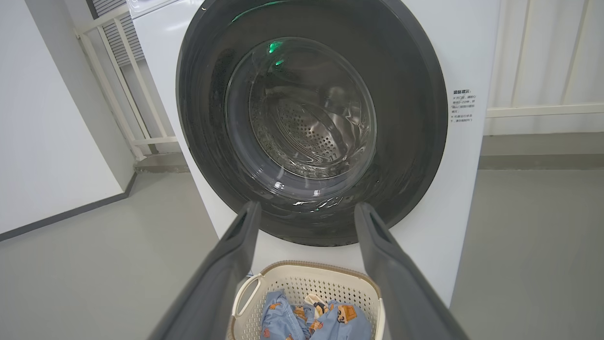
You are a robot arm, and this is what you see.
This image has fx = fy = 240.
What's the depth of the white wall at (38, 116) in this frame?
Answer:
Approximately 109.6 cm.
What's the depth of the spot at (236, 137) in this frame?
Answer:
Approximately 49.6 cm.
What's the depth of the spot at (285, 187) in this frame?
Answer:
Approximately 51.7 cm.
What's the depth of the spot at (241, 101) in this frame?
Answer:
Approximately 46.8 cm.
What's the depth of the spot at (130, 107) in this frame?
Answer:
Approximately 157.9 cm.
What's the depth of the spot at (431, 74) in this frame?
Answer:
Approximately 28.4 cm.
